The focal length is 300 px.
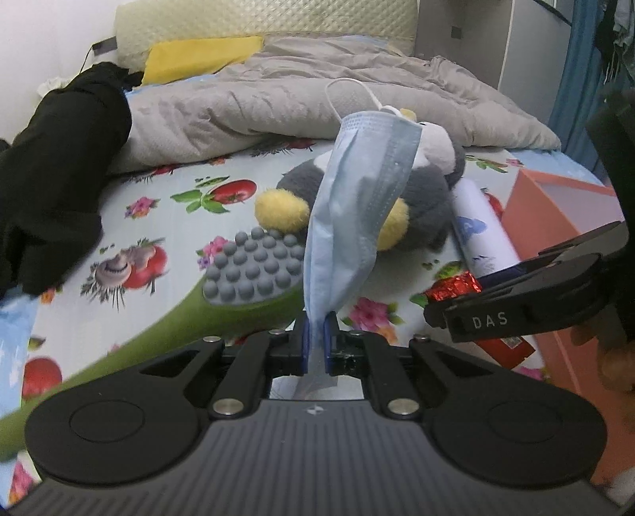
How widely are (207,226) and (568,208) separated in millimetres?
502

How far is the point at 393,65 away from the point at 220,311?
87.5 cm

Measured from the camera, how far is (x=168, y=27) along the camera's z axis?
1148mm

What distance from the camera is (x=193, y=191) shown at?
420 millimetres

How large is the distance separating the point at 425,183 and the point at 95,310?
0.36 metres

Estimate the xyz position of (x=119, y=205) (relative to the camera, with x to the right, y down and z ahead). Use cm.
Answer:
(-31.5, -7.0, 39.4)

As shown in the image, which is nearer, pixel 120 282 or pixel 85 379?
pixel 85 379

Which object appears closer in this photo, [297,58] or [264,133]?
[264,133]

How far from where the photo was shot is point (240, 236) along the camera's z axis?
275mm

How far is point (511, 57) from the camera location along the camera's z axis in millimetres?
1263

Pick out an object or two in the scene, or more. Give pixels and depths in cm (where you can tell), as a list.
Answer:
- grey duvet (318, 95): 49.3 cm
- blue face mask (353, 214): 13.9 cm
- packet (455, 288)

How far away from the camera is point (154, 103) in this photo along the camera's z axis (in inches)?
20.23

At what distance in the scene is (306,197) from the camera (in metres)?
0.28

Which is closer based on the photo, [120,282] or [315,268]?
[315,268]

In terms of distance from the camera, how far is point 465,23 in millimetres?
1439

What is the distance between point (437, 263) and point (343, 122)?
9.30 inches

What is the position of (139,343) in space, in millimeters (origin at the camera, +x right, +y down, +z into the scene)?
(-152, 80, 212)

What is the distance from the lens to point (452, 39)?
5.105 feet
